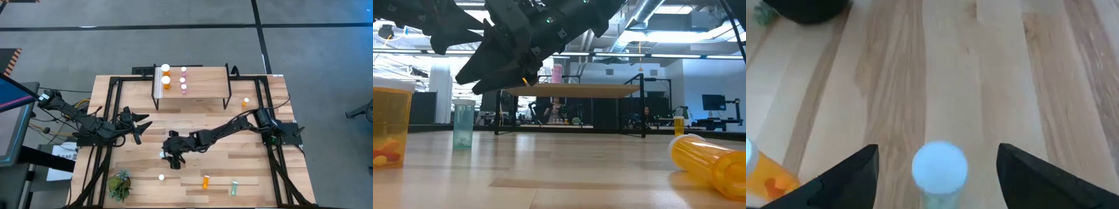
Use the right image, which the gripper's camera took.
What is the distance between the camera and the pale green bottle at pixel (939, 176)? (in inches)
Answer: ~4.8 in
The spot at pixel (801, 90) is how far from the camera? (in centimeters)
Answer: ~22.6 cm
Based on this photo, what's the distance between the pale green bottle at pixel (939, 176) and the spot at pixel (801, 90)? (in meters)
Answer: ~0.164 m
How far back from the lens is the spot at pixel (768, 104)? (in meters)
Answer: ~0.218 m
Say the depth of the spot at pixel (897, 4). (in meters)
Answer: ~0.287 m
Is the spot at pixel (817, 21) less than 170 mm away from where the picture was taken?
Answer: nope
